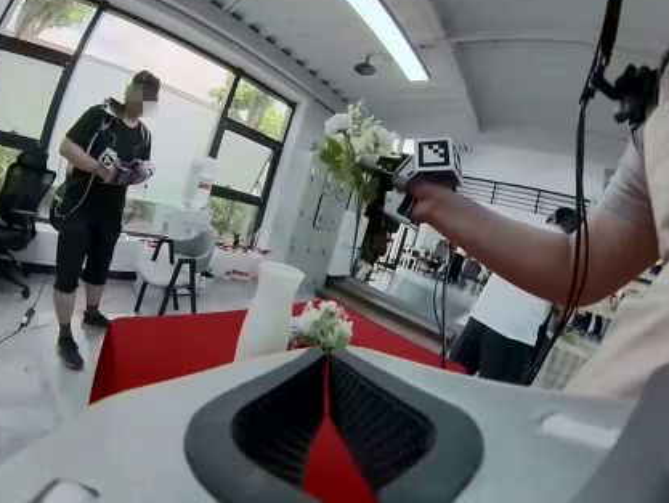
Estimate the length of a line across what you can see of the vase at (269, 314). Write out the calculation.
True size ~ 7.4 cm
Edges: (248, 309), (290, 319)
Size in pixels = sqrt((290 - 248)**2 + (319 - 309)**2) = 43 px
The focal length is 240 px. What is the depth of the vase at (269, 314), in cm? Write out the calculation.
Depth = focal length * true size / size in pixels = 240 * 7.4 / 43 = 41.3 cm
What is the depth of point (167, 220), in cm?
259.6
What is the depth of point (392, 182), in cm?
41.0
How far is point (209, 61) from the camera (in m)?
2.364
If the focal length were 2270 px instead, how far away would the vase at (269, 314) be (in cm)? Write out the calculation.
Depth = focal length * true size / size in pixels = 2270 * 7.4 / 43 = 390.7 cm
